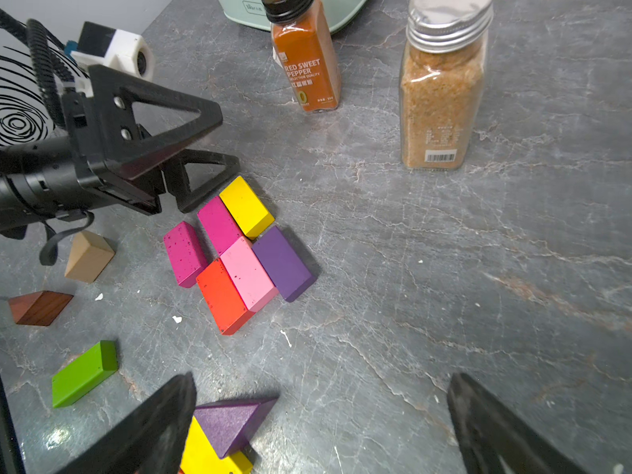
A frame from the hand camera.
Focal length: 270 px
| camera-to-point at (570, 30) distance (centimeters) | 23.3 |
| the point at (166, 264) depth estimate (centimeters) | 28.8 |
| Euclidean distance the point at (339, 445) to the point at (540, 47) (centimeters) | 35.6 |
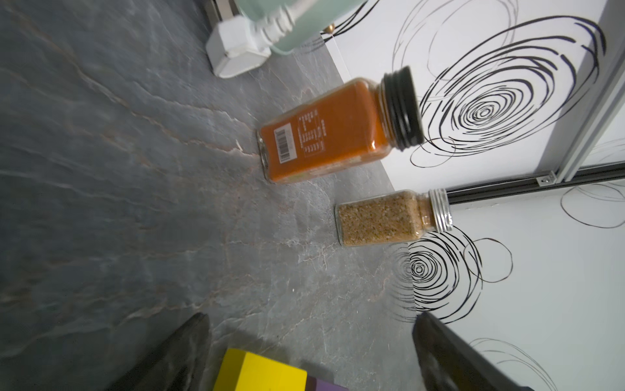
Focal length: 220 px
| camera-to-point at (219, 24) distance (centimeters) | 11.2 |
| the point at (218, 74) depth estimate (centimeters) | 13.5 |
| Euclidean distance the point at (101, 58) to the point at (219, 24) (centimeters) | 5.4 |
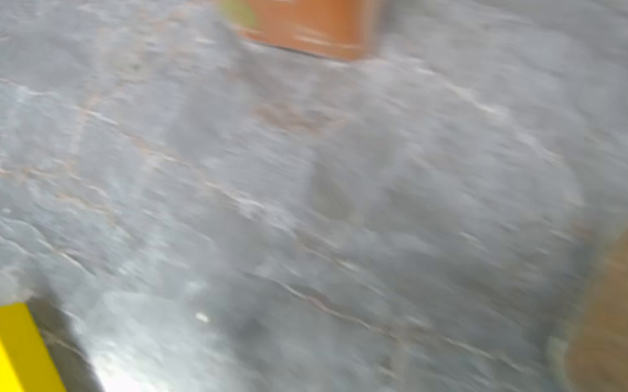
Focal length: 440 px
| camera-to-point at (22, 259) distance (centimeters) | 13.8 |
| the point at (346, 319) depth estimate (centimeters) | 12.8 |
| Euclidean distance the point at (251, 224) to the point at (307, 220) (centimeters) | 1.7 |
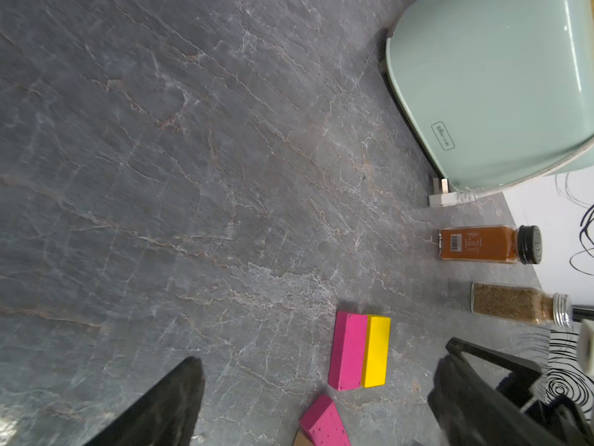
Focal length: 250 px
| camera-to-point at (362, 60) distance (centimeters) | 27.2 |
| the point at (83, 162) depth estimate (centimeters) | 14.3 |
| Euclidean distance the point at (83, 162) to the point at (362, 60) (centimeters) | 26.5 |
